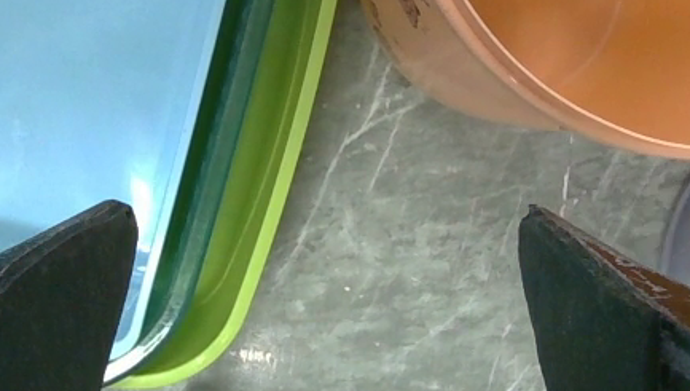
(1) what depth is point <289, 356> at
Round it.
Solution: The depth is 0.48 m.
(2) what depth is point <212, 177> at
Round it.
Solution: The depth is 0.37 m.
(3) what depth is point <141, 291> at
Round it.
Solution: The depth is 0.36 m.
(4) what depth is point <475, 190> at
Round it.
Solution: The depth is 0.49 m.
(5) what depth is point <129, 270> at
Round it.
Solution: The depth is 0.15 m.
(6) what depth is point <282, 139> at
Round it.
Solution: The depth is 0.40 m.
